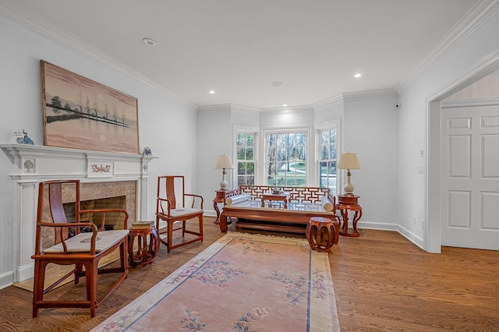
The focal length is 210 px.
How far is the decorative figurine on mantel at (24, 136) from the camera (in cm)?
206.4
